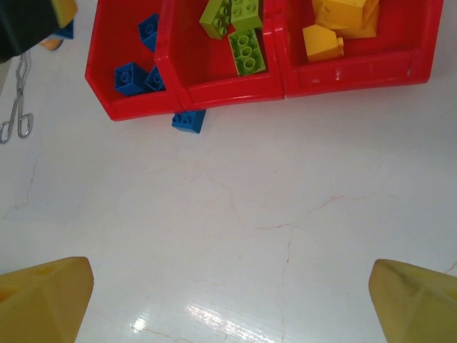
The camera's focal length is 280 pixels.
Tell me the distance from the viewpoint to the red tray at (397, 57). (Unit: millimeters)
Roughly 227 millimeters.
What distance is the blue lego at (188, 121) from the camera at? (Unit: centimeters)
33.3 centimeters from the camera.
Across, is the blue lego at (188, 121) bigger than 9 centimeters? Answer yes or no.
no
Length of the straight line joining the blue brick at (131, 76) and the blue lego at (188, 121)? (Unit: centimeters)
It comes to 10.9 centimeters.
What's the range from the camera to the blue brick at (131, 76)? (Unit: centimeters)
Estimated at 36.7 centimeters.
